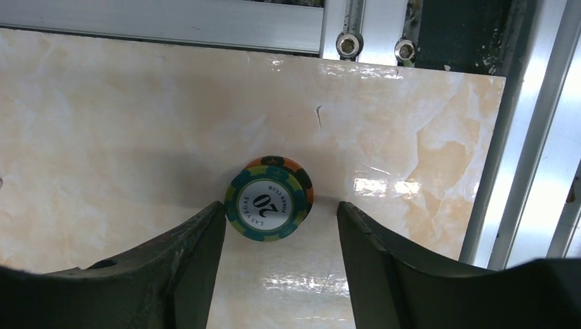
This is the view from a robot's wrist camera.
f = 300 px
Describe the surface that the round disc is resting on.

It rests on a glossy, cream-colored surface with a marble-like pattern.

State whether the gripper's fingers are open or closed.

Open

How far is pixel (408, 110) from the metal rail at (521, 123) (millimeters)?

55mm

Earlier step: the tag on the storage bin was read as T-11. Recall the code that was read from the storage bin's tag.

T-11

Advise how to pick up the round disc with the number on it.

Center the fingers on either side of the disc and close them gently on its rim.

